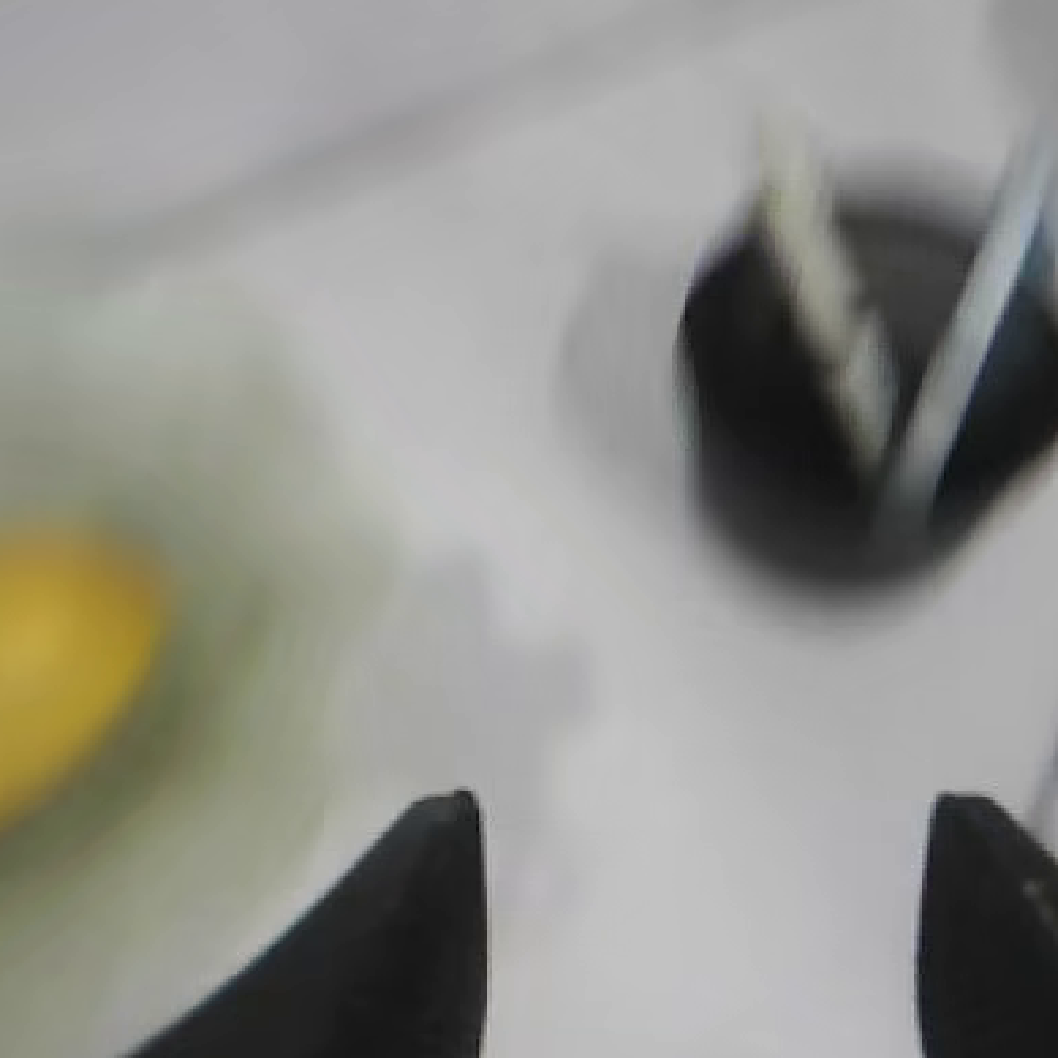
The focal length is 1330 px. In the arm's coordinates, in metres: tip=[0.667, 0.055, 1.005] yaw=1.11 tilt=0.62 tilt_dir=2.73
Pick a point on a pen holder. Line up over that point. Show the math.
Pen holder: at (784, 488)
Spot straight below the gripper: (711, 882)
Error right in the image ≈ 0.015 m
Error up in the image ≈ 0.079 m
Image right, in the arm's axes = (cos(yaw), sin(yaw)) = (cos(1.11), sin(1.11)) = (0.445, 0.896)
Image up, in the arm's axes = (-sin(yaw), cos(yaw)) = (-0.896, 0.445)
Move = error right · image right + error up · image up = 0.015 · (0.445, 0.896) + 0.079 · (-0.896, 0.445) = (-0.064, 0.049) m
New position = tip + move = (0.667, 0.055) + (-0.064, 0.049) = (0.603, 0.104) m
Length of the move = √((-0.064)² + 0.049²) = 0.081 m
Lined up before moving (within 0.02 m)? 0.081 ≥ 0.02, so no
